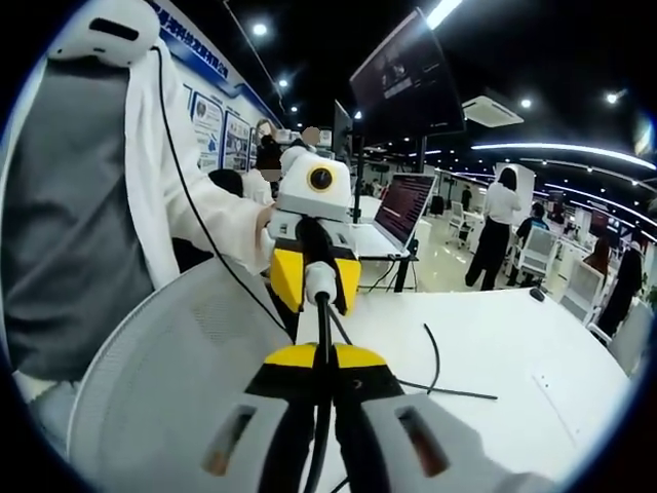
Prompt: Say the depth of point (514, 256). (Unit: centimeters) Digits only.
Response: 204.0

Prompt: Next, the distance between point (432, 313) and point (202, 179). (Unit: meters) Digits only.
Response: 0.667

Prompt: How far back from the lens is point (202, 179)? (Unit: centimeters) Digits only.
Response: 32.2

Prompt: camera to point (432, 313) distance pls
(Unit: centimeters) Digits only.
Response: 57.0

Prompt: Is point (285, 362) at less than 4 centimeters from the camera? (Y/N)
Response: N

